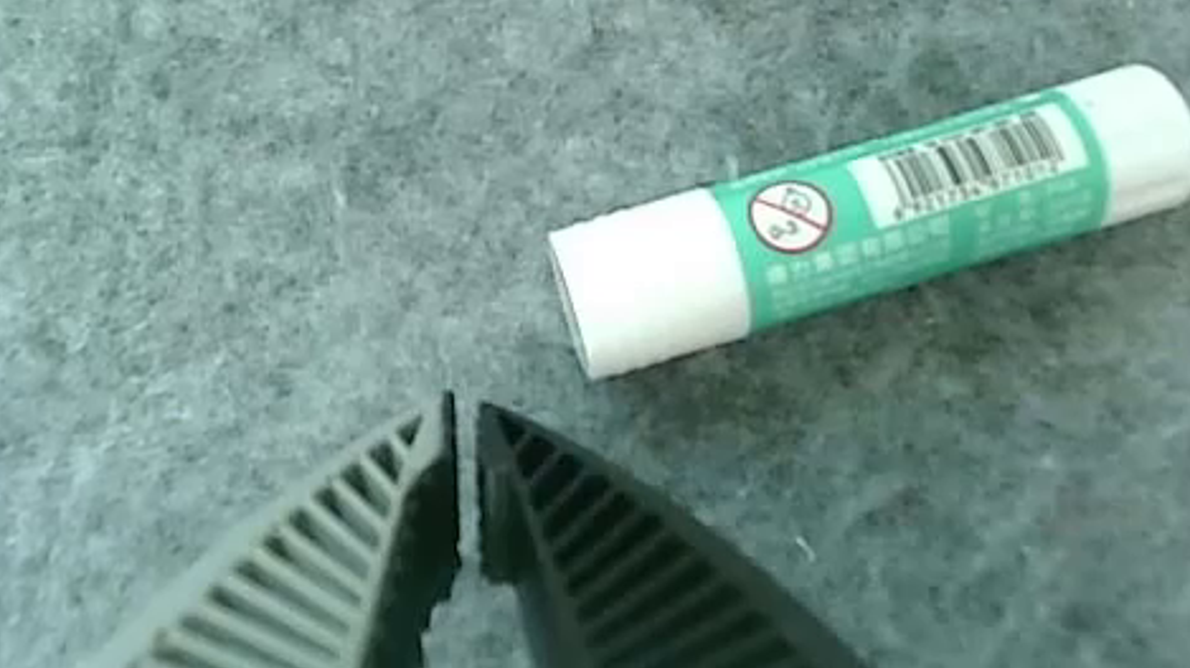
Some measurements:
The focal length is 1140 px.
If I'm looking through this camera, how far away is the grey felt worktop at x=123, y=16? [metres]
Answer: About 0.167 m
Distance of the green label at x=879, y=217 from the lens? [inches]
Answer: About 5.5 in
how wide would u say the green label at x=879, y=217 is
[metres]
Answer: About 0.018 m
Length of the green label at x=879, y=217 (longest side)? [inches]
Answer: About 1.8 in
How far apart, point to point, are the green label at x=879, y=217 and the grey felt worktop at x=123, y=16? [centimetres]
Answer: About 11.0 cm
